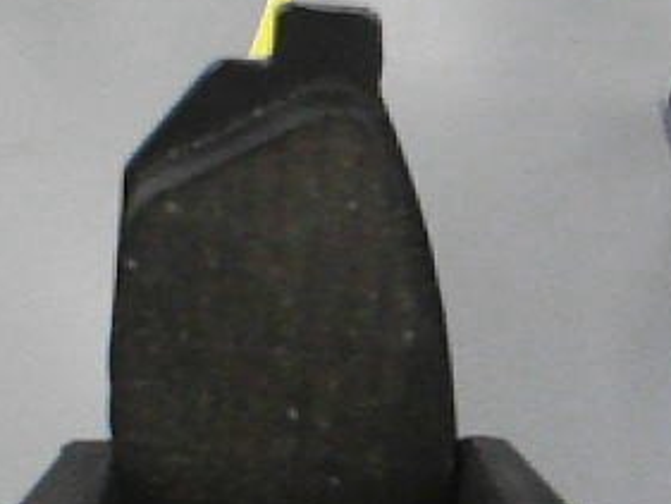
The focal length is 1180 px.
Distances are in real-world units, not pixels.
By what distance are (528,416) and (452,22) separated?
1.25m

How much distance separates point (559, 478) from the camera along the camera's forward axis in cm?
152.2

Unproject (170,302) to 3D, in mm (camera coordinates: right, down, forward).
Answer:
(-18, 5, 126)

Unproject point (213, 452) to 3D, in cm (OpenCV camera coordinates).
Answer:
(-1.3, 2.1, 12.5)

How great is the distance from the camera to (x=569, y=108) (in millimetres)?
2300

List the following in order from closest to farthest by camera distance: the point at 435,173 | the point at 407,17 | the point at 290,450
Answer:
the point at 290,450 → the point at 435,173 → the point at 407,17

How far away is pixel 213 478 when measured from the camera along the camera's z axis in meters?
0.12

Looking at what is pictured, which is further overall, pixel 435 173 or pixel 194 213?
pixel 435 173

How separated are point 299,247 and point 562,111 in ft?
7.30

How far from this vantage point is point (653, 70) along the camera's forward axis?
7.937 ft

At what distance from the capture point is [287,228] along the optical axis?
0.13 metres

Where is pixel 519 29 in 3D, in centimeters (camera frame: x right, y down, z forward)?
(40.0, -48.5, 258.7)

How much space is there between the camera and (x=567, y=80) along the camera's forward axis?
2.39 meters

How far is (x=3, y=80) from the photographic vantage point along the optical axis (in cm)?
243.2

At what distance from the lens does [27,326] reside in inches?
69.56

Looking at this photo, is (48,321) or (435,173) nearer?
(48,321)

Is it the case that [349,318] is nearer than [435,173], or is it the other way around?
[349,318]

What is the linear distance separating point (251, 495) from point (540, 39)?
98.59 inches

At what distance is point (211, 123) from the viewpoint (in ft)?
0.43

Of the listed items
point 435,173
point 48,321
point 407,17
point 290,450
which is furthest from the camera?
point 407,17

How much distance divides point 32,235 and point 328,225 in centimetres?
190.8

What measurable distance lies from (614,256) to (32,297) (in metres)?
0.93

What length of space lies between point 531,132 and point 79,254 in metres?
0.88
